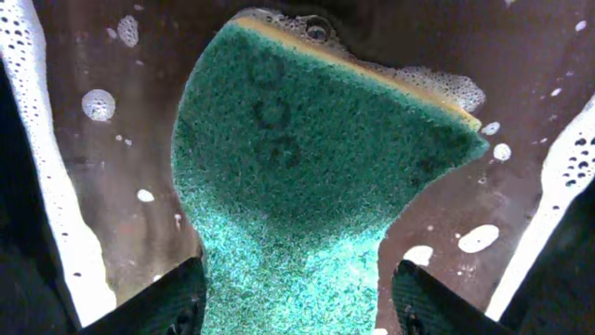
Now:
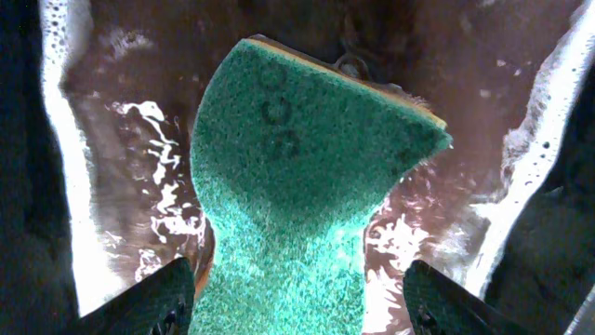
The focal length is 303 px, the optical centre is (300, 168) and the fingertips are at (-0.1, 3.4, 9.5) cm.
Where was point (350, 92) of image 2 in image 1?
[363, 91]
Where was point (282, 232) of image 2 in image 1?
[280, 246]
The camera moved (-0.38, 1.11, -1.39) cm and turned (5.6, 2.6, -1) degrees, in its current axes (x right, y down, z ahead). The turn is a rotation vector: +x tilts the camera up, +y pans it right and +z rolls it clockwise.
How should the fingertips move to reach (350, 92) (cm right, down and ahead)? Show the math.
Match in image 1: (363, 91)
Lens distortion: small
Corrected for the turn = (363, 91) rotated by (-5.6, -2.6, 1) degrees = (349, 123)
Shift in y = 123 - 92 = 31 px
Pixels from centre = 123 - 168 = -45 px
Depth = (focal length * move down - pixels from centre * move ahead) / shift = (303 * 1.11 - (-45) * (-1.39)) / 31 = (336.33 - 62.55) / 31 = 273.78 / 31 = 8.8 cm
Right of the camera = (x - centre x) * depth / focal length = (350 - 300) * 8.8 / 303 = 1.5 cm
Down from the camera = (y - centre y) * depth / focal length = (92 - 168) * 8.8 / 303 = -2.2 cm
Offset = (right, down, depth) - fingertips = (1.5, -2.2, 8.8) - (-0.1, 3.4, 9.5) = (1.6, -5.6, -0.7) cm
Between the fingers? no
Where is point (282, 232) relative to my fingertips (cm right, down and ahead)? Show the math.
Match in image 1: (280, 246)
Lens distortion: small
Corrected for the turn = (280, 246) rotated by (-5.6, -2.6, 1) degrees = (264, 278)
Shift in y = 278 - 232 = 46 px
Pixels from centre = 278 - 168 = 110 px
Depth = (focal length * move down - pixels from centre * move ahead) / shift = (303 * 1.11 - 110 * (-1.39)) / 46 = (336.33 - (-152.9)) / 46 = 489.23 / 46 = 10.6 cm
Right of the camera = (x - centre x) * depth / focal length = (282 - 300) * 10.6 / 303 = -0.6 cm
Down from the camera = (y - centre y) * depth / focal length = (232 - 168) * 10.6 / 303 = 2.2 cm
Offset = (right, down, depth) - fingertips = (-0.6, 2.2, 10.6) - (-0.1, 3.4, 9.5) = (-0.5, -1.2, 1.1) cm
Between the fingers? maybe
